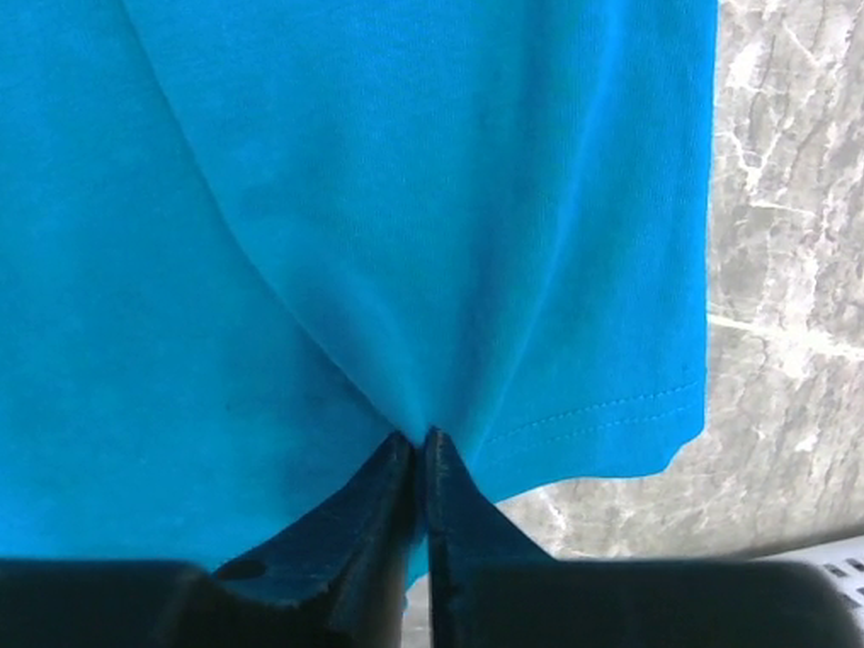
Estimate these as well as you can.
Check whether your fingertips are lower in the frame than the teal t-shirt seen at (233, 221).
yes
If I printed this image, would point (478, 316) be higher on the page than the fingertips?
yes
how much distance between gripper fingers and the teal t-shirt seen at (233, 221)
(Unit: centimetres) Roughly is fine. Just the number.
6
